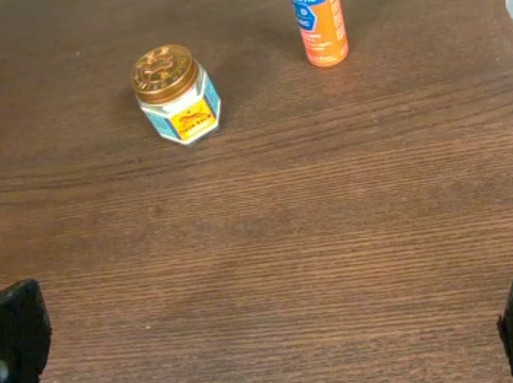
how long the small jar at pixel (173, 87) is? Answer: 2.3 in.
